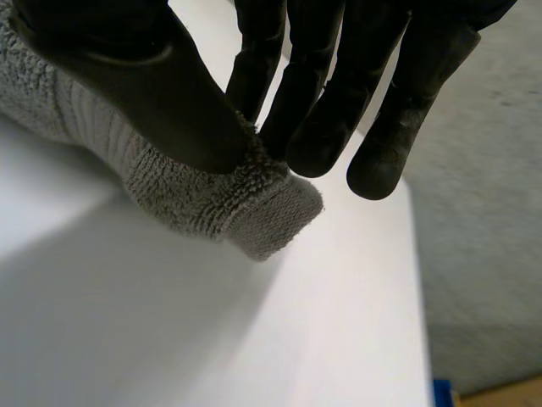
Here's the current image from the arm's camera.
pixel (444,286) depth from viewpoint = 755 millimetres.
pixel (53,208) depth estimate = 153 millimetres.
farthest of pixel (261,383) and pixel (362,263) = Pixel (362,263).
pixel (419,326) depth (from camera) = 343 millimetres.
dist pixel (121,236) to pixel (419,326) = 310 millimetres.
